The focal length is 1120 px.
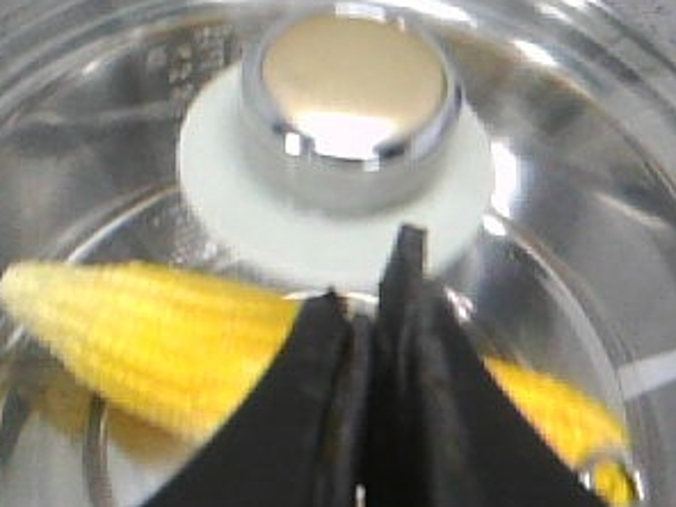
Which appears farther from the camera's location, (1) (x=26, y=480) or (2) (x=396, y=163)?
(1) (x=26, y=480)

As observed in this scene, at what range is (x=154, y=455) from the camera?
0.32 m

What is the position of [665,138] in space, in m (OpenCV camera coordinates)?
(0.091, -0.032, 0.306)

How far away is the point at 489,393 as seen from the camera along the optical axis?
10.0 centimetres

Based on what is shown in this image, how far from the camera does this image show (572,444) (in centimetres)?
29.2

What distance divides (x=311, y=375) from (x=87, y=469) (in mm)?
225

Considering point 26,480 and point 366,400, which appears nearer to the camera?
point 366,400

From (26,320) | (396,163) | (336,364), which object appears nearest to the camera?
(336,364)

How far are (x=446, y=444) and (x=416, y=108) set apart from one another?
13.6cm

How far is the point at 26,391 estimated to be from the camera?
318mm

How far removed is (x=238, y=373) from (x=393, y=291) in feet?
0.60

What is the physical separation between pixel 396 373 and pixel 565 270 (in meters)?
0.25

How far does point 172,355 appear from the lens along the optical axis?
308 millimetres

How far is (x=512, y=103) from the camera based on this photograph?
33.9 centimetres

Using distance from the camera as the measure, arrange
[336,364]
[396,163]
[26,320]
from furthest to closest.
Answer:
[26,320] > [396,163] > [336,364]

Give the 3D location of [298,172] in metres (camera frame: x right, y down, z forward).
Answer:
(-0.008, -0.016, 0.218)

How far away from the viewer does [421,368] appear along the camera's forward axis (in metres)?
0.11

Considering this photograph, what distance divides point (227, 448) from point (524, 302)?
0.27 meters

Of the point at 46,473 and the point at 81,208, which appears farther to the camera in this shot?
the point at 81,208

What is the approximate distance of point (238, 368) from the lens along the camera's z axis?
30.4 cm

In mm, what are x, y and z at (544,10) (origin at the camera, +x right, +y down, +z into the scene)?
(61, -72, 323)

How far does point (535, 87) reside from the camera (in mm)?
332
